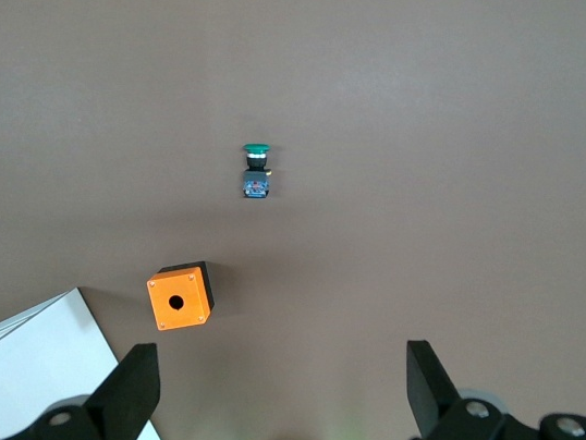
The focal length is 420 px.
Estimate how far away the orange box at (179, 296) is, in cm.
59.5
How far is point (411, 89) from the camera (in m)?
0.628
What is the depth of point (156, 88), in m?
0.629
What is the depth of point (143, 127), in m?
0.638
